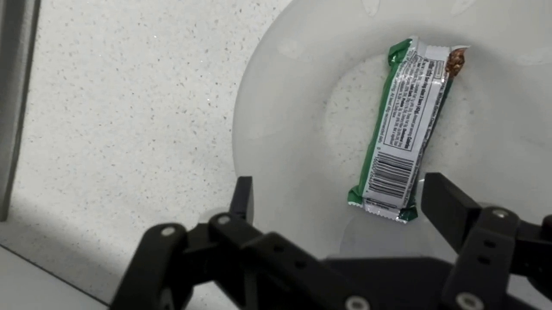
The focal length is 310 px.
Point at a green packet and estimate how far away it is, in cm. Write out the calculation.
Location: (426, 65)
Endpoints: (381, 215), (429, 45)
Size in the image = √((429 − 381)² + (215 − 45)²) = 177 px
True size ≈ 12.8 cm
Depth = focal length × true size / size in the image = 310 × 12.8 / 177 = 22.4 cm
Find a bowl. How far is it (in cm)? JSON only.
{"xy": [309, 95], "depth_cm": 23.5}
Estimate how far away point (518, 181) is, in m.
0.236
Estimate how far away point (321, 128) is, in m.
0.255
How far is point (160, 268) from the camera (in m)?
0.089
